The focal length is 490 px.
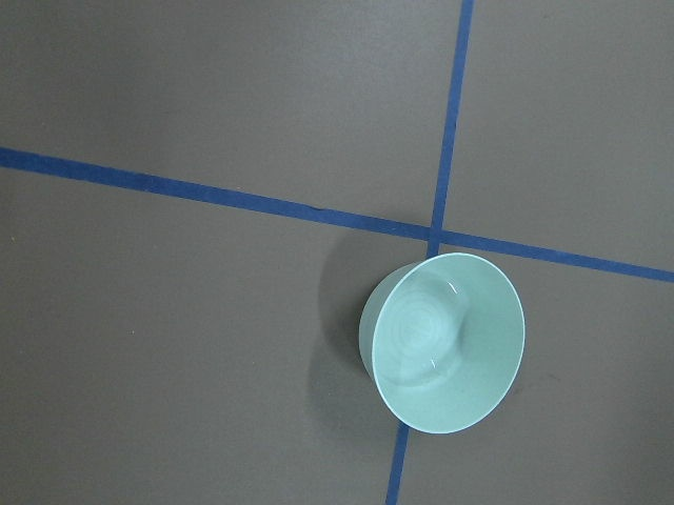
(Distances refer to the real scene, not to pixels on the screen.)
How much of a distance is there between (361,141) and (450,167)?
0.239 ft

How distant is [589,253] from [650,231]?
77 millimetres

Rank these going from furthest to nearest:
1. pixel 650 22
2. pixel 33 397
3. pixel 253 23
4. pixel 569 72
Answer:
pixel 650 22, pixel 569 72, pixel 253 23, pixel 33 397

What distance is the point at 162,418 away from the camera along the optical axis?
0.30 metres

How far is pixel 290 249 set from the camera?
31.9cm

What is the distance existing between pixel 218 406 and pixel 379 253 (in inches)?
5.79

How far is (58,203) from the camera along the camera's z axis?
0.880 ft

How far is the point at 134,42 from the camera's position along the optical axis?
276 mm

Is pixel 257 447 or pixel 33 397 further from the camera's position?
pixel 257 447

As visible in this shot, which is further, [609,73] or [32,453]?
[609,73]

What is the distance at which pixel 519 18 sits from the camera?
372 millimetres

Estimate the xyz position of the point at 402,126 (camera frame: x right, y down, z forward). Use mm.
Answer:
(46, -90, 342)

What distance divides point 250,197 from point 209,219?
29 millimetres

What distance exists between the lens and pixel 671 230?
1.489 ft

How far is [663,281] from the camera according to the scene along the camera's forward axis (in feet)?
1.49

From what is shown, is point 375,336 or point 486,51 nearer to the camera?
point 375,336

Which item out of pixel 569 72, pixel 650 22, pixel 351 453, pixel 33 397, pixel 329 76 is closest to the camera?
pixel 33 397

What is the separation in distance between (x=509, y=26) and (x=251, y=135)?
218 mm

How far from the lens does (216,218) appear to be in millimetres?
300

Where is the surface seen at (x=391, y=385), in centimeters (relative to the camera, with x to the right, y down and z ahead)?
(3.8, 9.2, 34.1)

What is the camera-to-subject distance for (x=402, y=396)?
339 mm

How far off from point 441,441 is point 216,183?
25.4 cm

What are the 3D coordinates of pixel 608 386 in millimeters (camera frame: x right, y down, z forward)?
(243, 119, 437)
